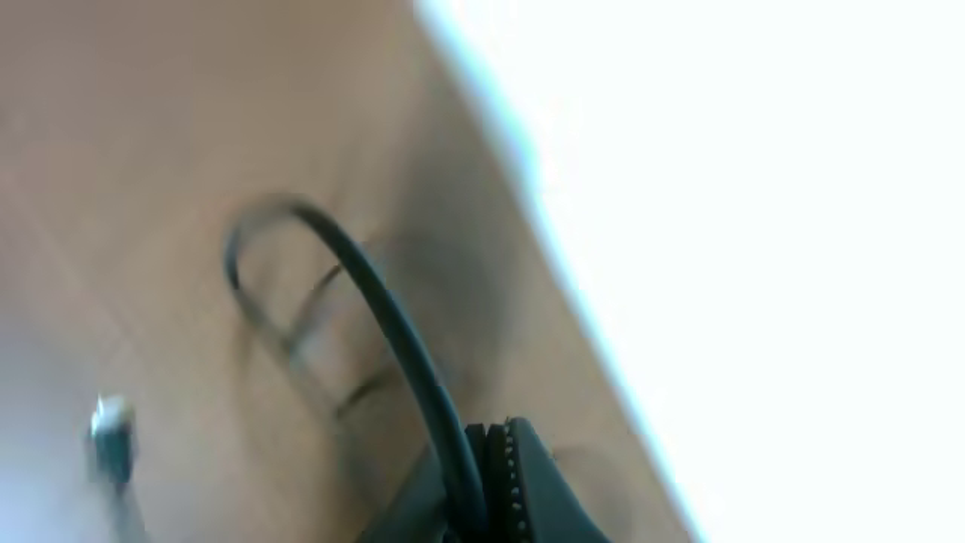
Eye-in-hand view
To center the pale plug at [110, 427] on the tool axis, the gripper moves 209 millimetres left and 125 millimetres down.
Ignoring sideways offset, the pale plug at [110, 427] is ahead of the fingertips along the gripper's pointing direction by 134 millimetres.
